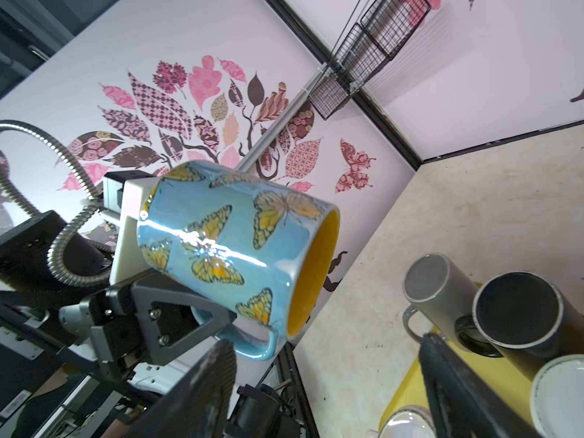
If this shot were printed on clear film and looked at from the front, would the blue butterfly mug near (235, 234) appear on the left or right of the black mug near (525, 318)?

left

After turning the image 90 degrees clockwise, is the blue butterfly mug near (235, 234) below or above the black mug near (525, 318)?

above

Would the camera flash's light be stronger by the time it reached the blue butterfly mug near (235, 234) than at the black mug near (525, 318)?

yes

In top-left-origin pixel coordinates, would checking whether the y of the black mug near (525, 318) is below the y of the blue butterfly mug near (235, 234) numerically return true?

no

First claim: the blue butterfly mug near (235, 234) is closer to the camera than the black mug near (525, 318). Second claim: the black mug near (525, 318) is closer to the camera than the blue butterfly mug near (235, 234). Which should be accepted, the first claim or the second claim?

the first claim

